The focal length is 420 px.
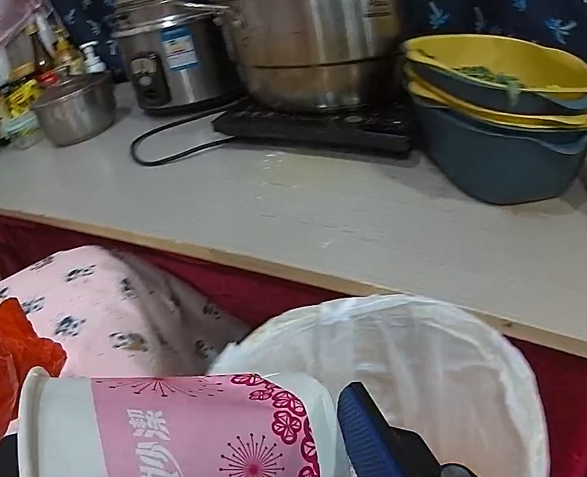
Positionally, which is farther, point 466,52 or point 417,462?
point 466,52

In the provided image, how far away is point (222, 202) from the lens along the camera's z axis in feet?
1.572

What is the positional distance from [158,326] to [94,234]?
15.3cm

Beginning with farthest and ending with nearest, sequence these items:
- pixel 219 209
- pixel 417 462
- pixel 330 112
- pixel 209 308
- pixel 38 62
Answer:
pixel 38 62 > pixel 209 308 > pixel 330 112 > pixel 219 209 > pixel 417 462

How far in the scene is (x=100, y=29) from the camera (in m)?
1.047

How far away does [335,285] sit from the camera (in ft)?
1.185

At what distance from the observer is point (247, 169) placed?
53.7cm

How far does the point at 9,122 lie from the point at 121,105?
0.927 feet

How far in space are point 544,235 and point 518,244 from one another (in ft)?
0.132

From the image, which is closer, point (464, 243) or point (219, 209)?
point (464, 243)

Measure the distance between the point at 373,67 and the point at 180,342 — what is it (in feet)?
1.459

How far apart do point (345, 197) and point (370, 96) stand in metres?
0.169

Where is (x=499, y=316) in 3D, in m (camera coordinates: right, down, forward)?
(0.164, 0.055, 0.302)

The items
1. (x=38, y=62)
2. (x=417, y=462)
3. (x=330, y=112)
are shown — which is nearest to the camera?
(x=417, y=462)

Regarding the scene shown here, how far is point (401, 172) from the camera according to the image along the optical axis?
490mm

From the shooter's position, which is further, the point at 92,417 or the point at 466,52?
the point at 466,52

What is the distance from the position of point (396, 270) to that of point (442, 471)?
28.6cm

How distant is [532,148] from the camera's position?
0.349 meters

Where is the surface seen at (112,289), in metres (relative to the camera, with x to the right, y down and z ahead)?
(-0.189, 0.052, 0.415)

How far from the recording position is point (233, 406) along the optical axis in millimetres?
101

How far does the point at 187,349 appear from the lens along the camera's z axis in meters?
0.572

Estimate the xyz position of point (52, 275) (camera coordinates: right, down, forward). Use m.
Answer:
(-0.288, 0.040, 0.450)

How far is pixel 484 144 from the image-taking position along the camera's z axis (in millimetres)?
369
